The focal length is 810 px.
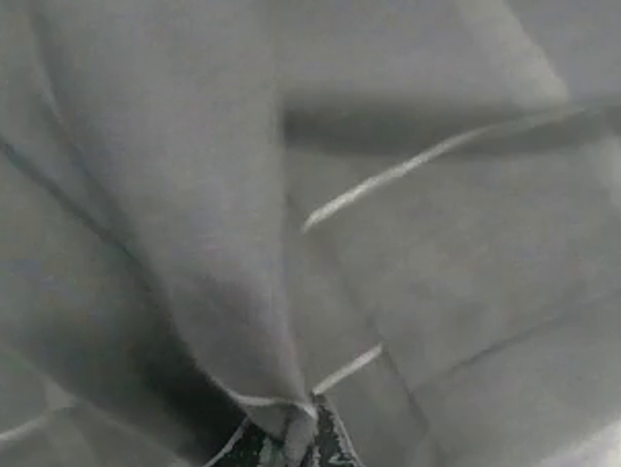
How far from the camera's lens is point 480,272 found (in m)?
0.187

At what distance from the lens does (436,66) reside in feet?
0.580

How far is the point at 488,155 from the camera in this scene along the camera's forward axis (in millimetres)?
189

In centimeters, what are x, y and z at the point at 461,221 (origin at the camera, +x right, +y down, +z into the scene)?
(3.5, -0.3, 18.8)

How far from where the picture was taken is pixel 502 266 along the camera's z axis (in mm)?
187

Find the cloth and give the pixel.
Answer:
(297, 186)

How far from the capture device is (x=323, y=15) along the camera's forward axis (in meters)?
0.174

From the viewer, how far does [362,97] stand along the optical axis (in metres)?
0.176

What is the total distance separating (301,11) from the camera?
17.4 cm

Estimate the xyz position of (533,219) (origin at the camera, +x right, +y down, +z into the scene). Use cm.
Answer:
(5.2, -0.3, 18.9)

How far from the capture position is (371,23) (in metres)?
0.175
